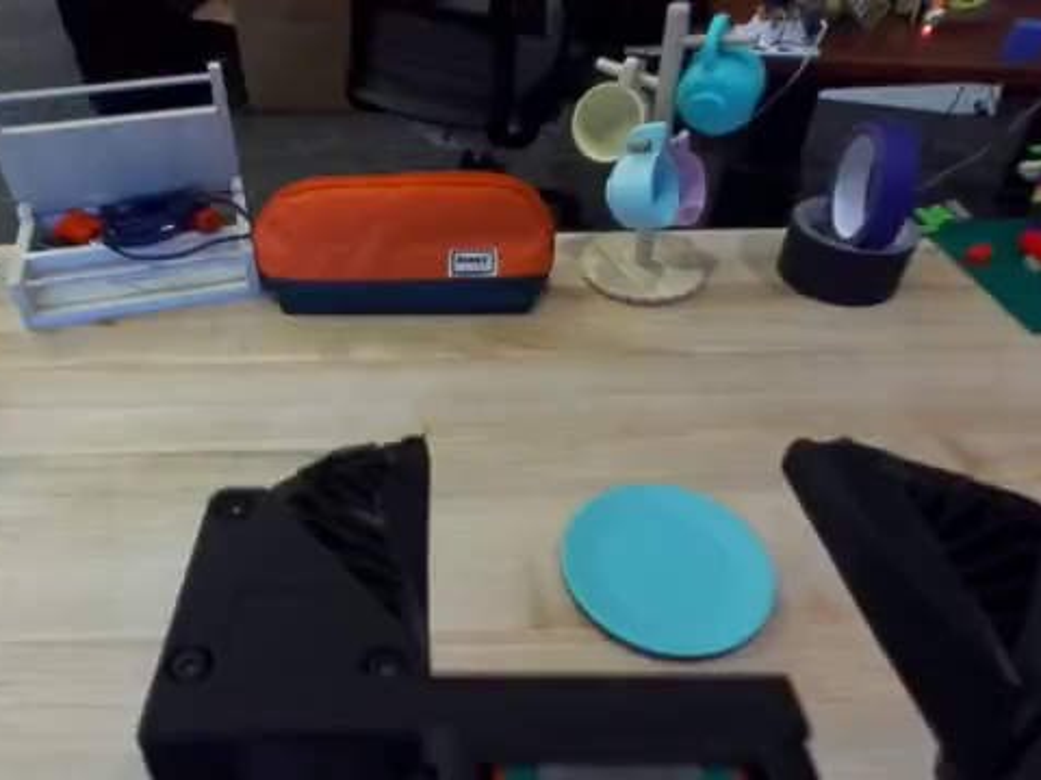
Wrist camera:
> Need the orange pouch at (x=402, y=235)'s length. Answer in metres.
0.232 metres
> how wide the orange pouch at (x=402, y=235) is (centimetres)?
10.6 centimetres
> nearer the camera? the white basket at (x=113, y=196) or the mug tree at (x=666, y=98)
the mug tree
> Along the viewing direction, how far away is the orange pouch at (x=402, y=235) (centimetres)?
59.5 centimetres
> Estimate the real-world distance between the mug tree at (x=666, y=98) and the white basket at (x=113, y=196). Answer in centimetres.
46.0 centimetres
